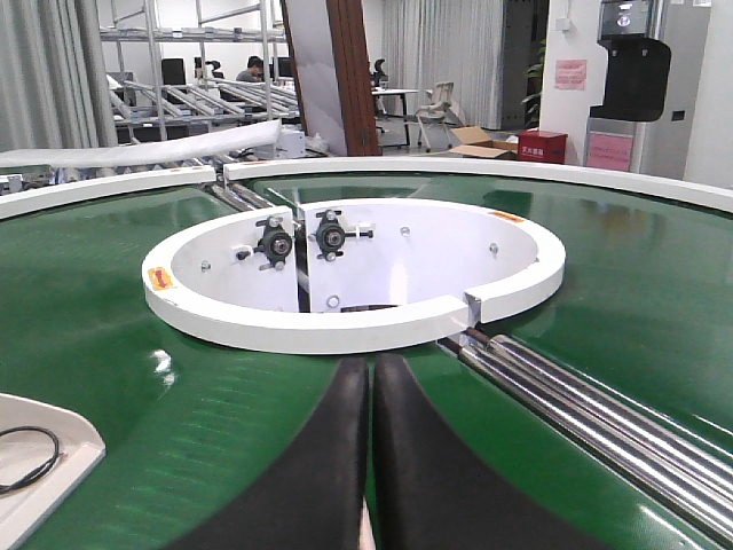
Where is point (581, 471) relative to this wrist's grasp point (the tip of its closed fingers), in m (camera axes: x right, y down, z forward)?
(0.177, 0.148, 0.352)

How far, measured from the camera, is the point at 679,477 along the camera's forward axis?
1.507ft

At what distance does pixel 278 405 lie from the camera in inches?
21.60

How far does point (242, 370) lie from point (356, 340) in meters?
0.13

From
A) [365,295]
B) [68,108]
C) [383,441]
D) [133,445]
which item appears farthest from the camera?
[68,108]

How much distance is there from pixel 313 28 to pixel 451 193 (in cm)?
101.5

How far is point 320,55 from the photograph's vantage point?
207.6 cm

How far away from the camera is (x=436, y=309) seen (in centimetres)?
65.7

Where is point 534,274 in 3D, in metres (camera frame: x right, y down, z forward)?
(0.223, 0.024, 0.758)

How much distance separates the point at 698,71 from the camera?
10.244 ft

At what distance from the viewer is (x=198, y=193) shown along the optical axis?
56.04 inches

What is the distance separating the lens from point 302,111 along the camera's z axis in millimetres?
2405

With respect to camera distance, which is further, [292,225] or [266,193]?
[266,193]

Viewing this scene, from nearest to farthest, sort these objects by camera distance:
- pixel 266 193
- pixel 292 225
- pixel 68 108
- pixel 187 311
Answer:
pixel 187 311, pixel 292 225, pixel 266 193, pixel 68 108

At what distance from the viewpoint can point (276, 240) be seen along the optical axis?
1.07 m

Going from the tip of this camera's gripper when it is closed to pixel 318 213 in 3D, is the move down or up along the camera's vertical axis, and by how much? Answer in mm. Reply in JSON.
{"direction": "up", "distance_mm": 116}

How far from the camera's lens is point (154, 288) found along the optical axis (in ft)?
2.40

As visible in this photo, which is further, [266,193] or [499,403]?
[266,193]

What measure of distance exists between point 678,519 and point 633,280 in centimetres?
48.5

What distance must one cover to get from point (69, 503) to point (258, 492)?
0.46 meters

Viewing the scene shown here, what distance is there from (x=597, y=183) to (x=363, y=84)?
94.5cm

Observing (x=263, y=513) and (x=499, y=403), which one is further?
(x=499, y=403)

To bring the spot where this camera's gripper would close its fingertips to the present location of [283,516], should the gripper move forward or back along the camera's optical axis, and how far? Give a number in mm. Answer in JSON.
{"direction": "back", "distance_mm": 51}

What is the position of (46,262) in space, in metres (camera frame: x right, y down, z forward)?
(-0.534, 0.011, 0.943)

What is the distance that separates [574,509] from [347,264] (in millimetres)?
787

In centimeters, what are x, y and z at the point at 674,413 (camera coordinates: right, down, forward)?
(28.8, 14.8, 53.8)

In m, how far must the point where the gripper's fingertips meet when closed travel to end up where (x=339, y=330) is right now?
0.50
